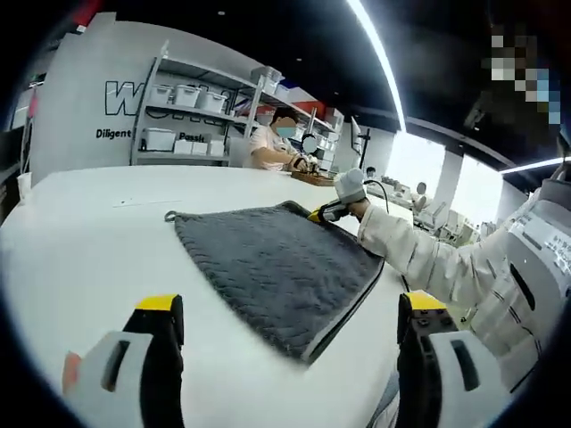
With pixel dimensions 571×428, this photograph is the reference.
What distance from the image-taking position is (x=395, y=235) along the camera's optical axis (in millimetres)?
373

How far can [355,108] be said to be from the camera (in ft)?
15.873

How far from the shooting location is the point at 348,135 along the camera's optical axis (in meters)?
5.191

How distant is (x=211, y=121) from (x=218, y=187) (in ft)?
9.675

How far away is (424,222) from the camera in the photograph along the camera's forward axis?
3.511 meters

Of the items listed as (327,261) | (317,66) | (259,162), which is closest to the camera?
(327,261)

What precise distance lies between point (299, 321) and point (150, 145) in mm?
2624

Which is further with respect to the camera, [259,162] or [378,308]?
[259,162]

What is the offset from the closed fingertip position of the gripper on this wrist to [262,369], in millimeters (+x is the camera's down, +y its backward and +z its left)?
(93, -6, 22)

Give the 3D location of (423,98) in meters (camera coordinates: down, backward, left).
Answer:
(-2.597, -2.814, -2.998)

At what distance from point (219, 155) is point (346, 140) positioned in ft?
13.099

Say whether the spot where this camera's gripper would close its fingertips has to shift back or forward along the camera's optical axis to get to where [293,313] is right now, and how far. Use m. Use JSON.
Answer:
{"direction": "forward", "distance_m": 0.080}

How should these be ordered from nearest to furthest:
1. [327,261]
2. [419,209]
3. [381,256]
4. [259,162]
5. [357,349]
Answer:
[357,349]
[327,261]
[381,256]
[259,162]
[419,209]

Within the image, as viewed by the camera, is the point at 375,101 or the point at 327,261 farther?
the point at 375,101

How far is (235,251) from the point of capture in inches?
12.06

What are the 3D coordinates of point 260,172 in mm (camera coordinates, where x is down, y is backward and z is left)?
(-301, -1316, 201)

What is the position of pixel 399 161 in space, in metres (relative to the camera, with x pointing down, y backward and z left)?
(-1.610, -4.894, -3.348)

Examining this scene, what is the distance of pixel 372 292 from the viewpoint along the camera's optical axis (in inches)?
11.27

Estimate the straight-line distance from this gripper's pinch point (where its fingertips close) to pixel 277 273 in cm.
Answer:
16.0

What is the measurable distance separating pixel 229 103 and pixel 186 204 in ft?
11.202

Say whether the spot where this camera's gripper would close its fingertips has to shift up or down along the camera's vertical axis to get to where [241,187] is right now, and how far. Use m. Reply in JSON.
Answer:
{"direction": "up", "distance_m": 0.162}

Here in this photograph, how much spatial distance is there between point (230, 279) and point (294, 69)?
181.15 inches

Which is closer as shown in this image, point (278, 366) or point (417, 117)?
point (278, 366)

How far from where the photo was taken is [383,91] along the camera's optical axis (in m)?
3.269

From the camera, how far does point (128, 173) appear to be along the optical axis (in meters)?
0.582

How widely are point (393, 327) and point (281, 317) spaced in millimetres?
165

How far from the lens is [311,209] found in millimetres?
689
